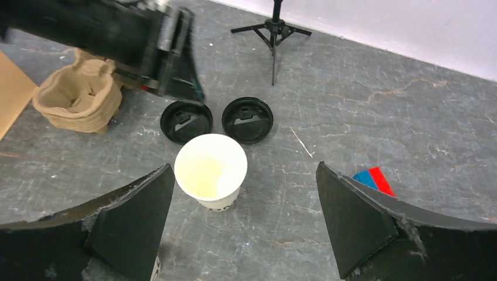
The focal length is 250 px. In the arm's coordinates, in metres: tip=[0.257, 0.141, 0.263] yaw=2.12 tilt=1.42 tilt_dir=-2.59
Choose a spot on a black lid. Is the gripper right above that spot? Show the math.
Black lid: pixel (187, 117)
Spot straight below the gripper: (244, 241)
Gap right in the image ~ -0.106 m
Gap up in the image ~ 0.212 m
Image right, in the arm's axes = (cos(yaw), sin(yaw)) = (cos(2.12), sin(2.12)) = (-0.522, 0.853)
Image up, in the arm's axes = (-sin(yaw), cos(yaw)) = (-0.853, -0.522)
Move = gap right * image right + gap up * image up = -0.106 * (-0.522, 0.853) + 0.212 * (-0.853, -0.522) = (-0.126, -0.201) m
New position = tip + move = (0.257, 0.141) + (-0.126, -0.201) = (0.131, -0.060) m
Length of the move = sqrt((-0.126)**2 + (-0.201)**2) = 0.237 m
Lined up (within 0.02 m)? 0.237 >= 0.02, so no
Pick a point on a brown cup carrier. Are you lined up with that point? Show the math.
Brown cup carrier: pixel (78, 96)
Spot straight below the gripper: (244, 241)
Gap right in the image ~ -0.296 m
Gap up in the image ~ 0.231 m
Image right, in the arm's axes = (cos(yaw), sin(yaw)) = (cos(2.12), sin(2.12)) = (-0.522, 0.853)
Image up, in the arm's axes = (-sin(yaw), cos(yaw)) = (-0.853, -0.522)
Move = gap right * image right + gap up * image up = -0.296 * (-0.522, 0.853) + 0.231 * (-0.853, -0.522) = (-0.043, -0.373) m
New position = tip + move = (0.257, 0.141) + (-0.043, -0.373) = (0.214, -0.232) m
Length of the move = sqrt((-0.043)**2 + (-0.373)**2) = 0.375 m
Lined up (within 0.02 m)? 0.375 >= 0.02, so no
